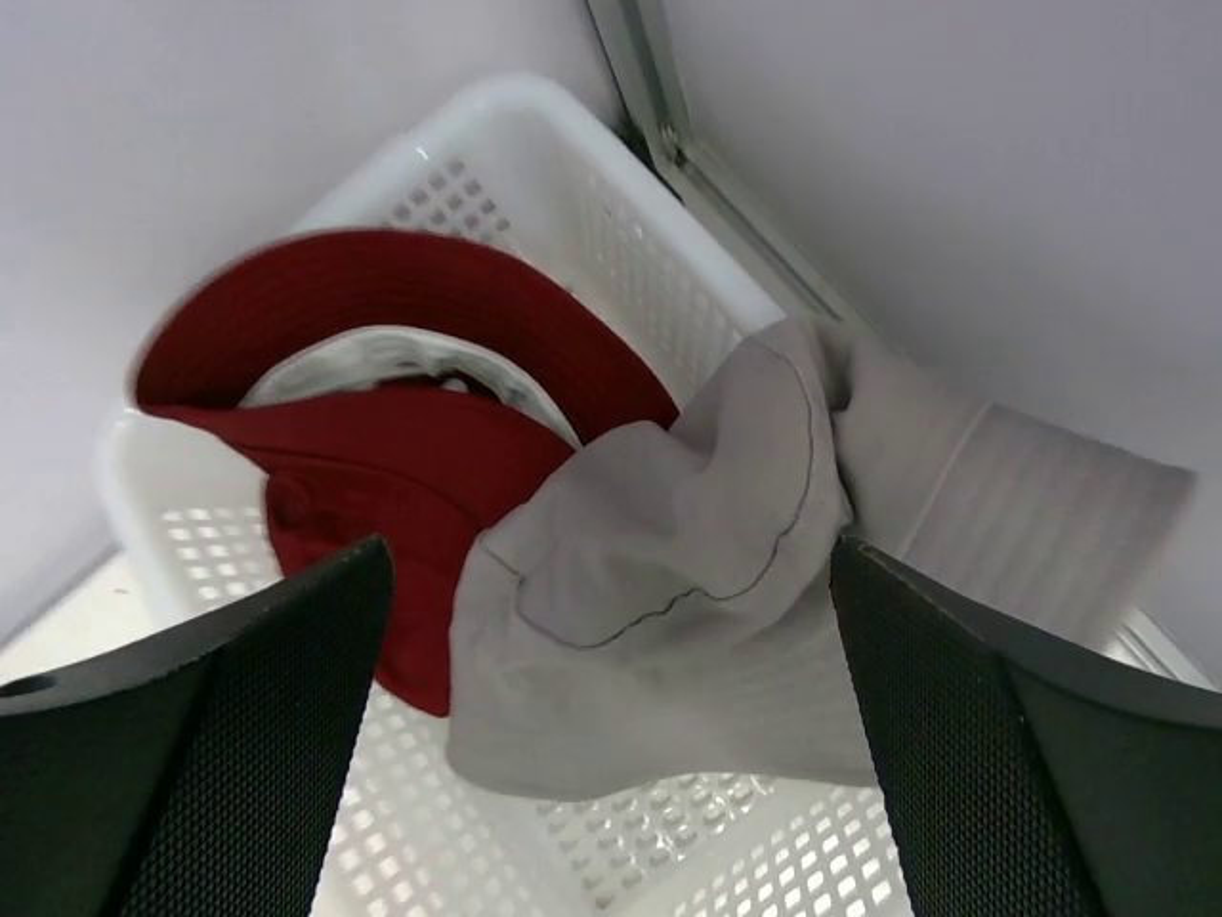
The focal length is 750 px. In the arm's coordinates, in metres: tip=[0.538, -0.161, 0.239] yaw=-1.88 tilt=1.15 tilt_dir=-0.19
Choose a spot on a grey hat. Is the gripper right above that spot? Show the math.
Grey hat: at (659, 595)
Where the gripper would land: (693, 587)
Gap right in the image: about -0.012 m
Gap up in the image: about -0.002 m
Image right, in the arm's axes = (cos(yaw), sin(yaw)) = (cos(-1.88), sin(-1.88)) = (-0.304, -0.953)
Image up, in the arm's axes = (-sin(yaw), cos(yaw)) = (0.953, -0.304)
Move = gap right * image right + gap up * image up = -0.012 * (-0.304, -0.953) + (-0.002) * (0.953, -0.304) = (0.002, 0.012) m
Target = tip + move = (0.538, -0.161) + (0.002, 0.012) = (0.540, -0.149) m
Length of the move = sqrt(0.002^2 + 0.012^2) = 0.012 m
Lined up (within 0.02 m)? 0.012 < 0.02, so yes
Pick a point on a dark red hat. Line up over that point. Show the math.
Dark red hat: at (384, 447)
Where the gripper would land: (693, 587)
Gap right in the image: about -0.141 m
Gap up in the image: about 0.067 m
Image right, in the arm's axes = (cos(yaw), sin(yaw)) = (cos(-1.88), sin(-1.88)) = (-0.304, -0.953)
Image up, in the arm's axes = (-sin(yaw), cos(yaw)) = (0.953, -0.304)
Move = gap right * image right + gap up * image up = -0.141 * (-0.304, -0.953) + 0.067 * (0.953, -0.304) = (0.107, 0.114) m
Target = tip + move = (0.538, -0.161) + (0.107, 0.114) = (0.645, -0.047) m
Length of the move = sqrt(0.107^2 + 0.114^2) = 0.156 m
Lined up to begin with (within 0.02 m)? 0.156 >= 0.02, so no
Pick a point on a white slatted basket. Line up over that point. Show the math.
White slatted basket: at (516, 134)
Where the gripper would land: (693, 587)
Gap right in the image: about -0.075 m
Gap up in the image: about 0.200 m
Image right, in the arm's axes = (cos(yaw), sin(yaw)) = (cos(-1.88), sin(-1.88)) = (-0.304, -0.953)
Image up, in the arm's axes = (-sin(yaw), cos(yaw)) = (0.953, -0.304)
Move = gap right * image right + gap up * image up = -0.075 * (-0.304, -0.953) + 0.200 * (0.953, -0.304) = (0.213, 0.011) m
Target = tip + move = (0.538, -0.161) + (0.213, 0.011) = (0.751, -0.150) m
Length of the move = sqrt(0.213^2 + 0.011^2) = 0.213 m
Lined up to begin with (within 0.02 m)? 0.213 >= 0.02, so no
